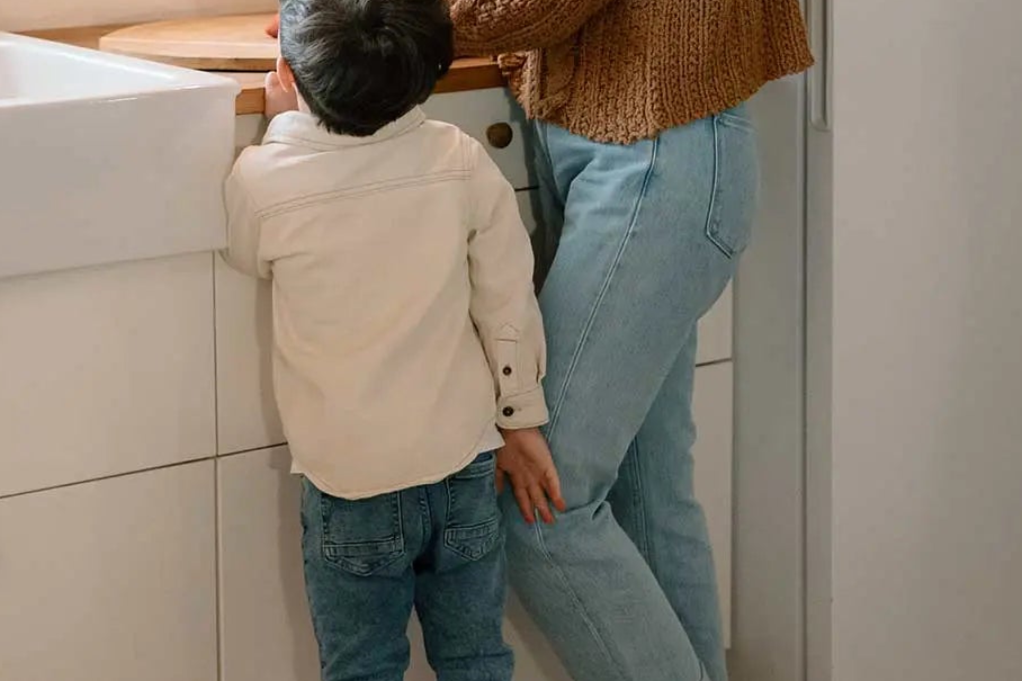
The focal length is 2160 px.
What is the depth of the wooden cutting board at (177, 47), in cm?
240.2
